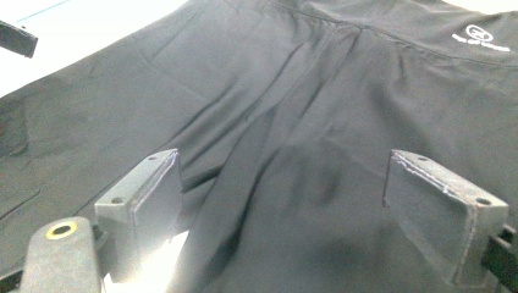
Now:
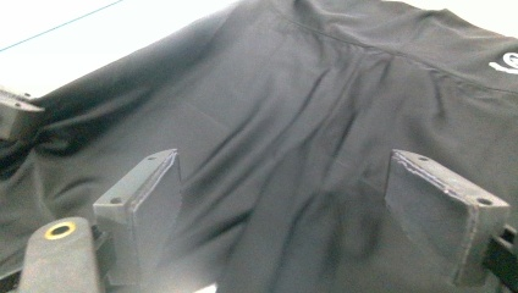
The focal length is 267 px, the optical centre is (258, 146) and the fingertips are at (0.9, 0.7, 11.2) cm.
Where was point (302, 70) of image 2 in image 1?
[277, 45]
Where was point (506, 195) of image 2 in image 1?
[454, 148]
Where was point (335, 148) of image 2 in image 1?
[302, 110]
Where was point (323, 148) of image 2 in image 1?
[290, 110]
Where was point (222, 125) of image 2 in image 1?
[200, 96]
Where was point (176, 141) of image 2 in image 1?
[156, 110]
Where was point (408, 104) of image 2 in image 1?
[372, 71]
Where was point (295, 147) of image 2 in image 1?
[265, 111]
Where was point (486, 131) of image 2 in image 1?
[443, 94]
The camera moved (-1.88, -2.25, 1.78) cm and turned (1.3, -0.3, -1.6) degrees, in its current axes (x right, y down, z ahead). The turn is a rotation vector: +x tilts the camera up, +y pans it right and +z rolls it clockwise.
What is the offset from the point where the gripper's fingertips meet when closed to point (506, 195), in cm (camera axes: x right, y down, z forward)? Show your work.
In image 1: (454, 148)
Lens distortion: small
With the camera's turn undone = (454, 148) rotated by (-1.3, 0.3, 1.6) degrees = (456, 160)
Parallax in x = 456 − 506 = -50 px
Pixels from centre = 456 − 258 = 198 px
Depth = (focal length × move right − pixels from centre × move ahead) ÷ parallax = (267 × (-1.88) − 198 × 1.78) ÷ (-50) = (-501.96 − 352.44) ÷ (-50) = -854.4 ÷ (-50) = 17.1 cm
Right of the camera ≈ 16.1 cm
Down from the camera ≈ 3.2 cm
From the fingertips = (right, down, depth) − fingertips = (16.1, 3.2, 17.1) − (0.9, 0.7, 11.2) = (15.2, 2.5, 5.9) cm
Between the fingers? no
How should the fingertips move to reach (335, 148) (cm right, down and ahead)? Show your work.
In image 1: (302, 110)
Lens distortion: small
With the camera's turn undone = (302, 110) rotated by (-1.3, 0.3, 1.6) degrees = (304, 117)
Parallax in x = 304 − 335 = -31 px
Pixels from centre = 304 − 258 = 46 px
Depth = (focal length × move right − pixels from centre × move ahead) ÷ parallax = (267 × (-1.88) − 46 × 1.78) ÷ (-31) = (-501.96 − 81.88) ÷ (-31) = -583.84 ÷ (-31) = 18.8 cm
Right of the camera = (x − centre x) × depth ÷ focal length = (335 − 258) × 18.8 ÷ 267 = 5.4 cm
Down from the camera = (y − centre y) × depth ÷ focal length = (148 − 146) × 18.8 ÷ 267 = 0.1 cm
From the fingertips = (right, down, depth) − fingertips = (5.4, 0.1, 18.8) − (0.9, 0.7, 11.2) = (4.5, -0.6, 7.6) cm
Between the fingers? no
